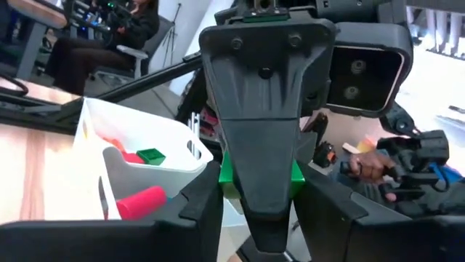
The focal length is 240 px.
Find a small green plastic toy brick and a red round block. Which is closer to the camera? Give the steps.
Small green plastic toy brick: pixel (152, 156), depth: about 42.4 cm
Red round block: pixel (138, 206), depth: about 24.7 cm
Depths: 24.7 < 42.4
Closer: red round block
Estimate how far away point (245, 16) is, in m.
0.107
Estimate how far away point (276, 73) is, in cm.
10.1
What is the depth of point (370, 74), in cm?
13.8
